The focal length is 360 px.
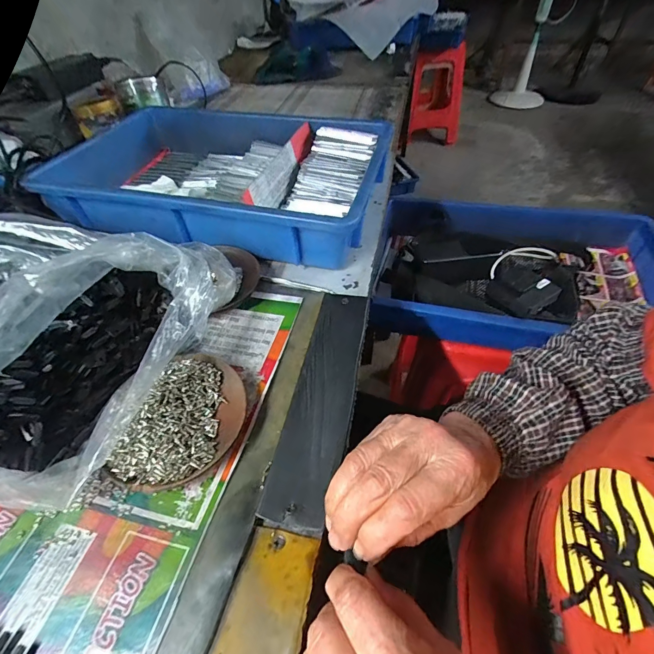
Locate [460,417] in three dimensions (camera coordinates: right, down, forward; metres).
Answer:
(0.101, 0.069, 0.272)

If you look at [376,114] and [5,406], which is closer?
[5,406]

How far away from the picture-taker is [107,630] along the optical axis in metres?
0.212

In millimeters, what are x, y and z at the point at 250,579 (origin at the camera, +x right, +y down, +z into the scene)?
(-48, 160, 227)

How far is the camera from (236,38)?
128.9cm

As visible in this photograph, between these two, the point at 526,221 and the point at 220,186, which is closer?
the point at 220,186

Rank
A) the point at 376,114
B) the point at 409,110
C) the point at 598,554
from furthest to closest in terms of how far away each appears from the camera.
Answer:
the point at 409,110 → the point at 376,114 → the point at 598,554

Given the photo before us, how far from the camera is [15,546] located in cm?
24.4

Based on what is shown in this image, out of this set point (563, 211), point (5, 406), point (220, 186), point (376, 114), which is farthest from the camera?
point (376, 114)

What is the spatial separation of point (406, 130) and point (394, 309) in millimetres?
2023

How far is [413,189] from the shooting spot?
6.429 feet

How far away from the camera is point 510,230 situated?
65.1cm

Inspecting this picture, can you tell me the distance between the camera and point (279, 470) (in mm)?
264

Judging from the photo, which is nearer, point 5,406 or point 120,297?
point 5,406

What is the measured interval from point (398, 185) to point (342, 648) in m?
1.915

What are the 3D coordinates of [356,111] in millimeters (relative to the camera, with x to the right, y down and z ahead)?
(70, -504, 840)

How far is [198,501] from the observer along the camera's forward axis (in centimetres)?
25.8

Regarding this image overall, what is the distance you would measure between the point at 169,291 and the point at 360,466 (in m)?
0.262

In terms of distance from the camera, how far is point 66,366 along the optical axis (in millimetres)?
321

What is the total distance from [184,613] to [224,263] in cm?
28.9

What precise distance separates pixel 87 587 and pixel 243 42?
1.628 meters

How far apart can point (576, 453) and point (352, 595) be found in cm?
19.2

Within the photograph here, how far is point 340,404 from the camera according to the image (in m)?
0.302
